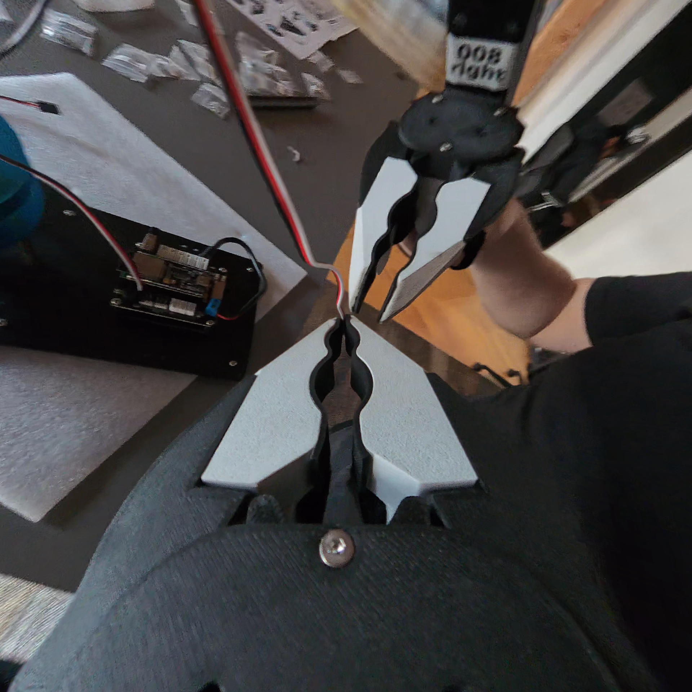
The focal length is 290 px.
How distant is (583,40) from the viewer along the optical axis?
457.0 cm

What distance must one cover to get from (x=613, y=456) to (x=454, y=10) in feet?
0.912

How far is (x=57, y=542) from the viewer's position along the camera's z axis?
6.50 inches

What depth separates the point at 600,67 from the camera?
3.826 m

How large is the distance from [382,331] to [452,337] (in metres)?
0.633

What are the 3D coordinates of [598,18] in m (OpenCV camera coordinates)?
(3.869, -5.018, 4.449)

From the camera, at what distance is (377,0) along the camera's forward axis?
4.827 m

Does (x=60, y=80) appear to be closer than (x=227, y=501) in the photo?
No

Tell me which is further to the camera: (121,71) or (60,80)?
(121,71)

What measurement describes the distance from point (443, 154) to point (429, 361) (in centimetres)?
181.1

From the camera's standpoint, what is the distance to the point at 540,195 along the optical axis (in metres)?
2.663

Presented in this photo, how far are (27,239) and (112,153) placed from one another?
0.147m

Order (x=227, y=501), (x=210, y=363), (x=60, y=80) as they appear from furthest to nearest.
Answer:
1. (x=60, y=80)
2. (x=210, y=363)
3. (x=227, y=501)

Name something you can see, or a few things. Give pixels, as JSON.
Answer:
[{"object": "three-colour cable", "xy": [262, 149]}]

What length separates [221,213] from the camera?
0.312 meters

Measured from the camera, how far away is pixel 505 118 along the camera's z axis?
178 mm

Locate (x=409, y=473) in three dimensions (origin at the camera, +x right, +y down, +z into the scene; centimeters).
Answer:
(1.4, 2.9, 6.6)

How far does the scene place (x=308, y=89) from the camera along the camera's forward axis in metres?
0.528
